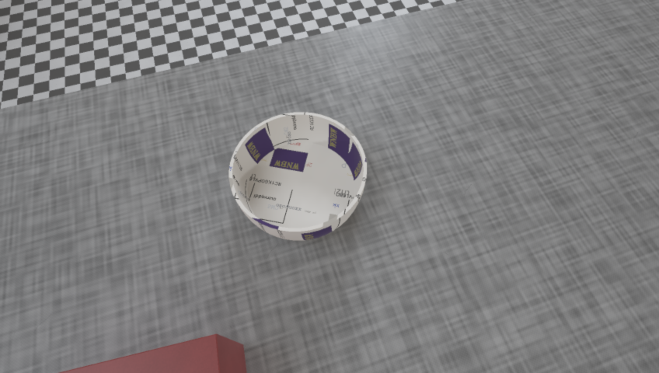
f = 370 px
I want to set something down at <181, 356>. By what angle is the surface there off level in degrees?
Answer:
0
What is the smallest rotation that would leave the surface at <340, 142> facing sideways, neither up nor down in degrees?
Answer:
9
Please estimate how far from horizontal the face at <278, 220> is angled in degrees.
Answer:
0
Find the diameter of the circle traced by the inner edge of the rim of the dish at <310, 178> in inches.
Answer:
4
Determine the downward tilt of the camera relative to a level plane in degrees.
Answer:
63
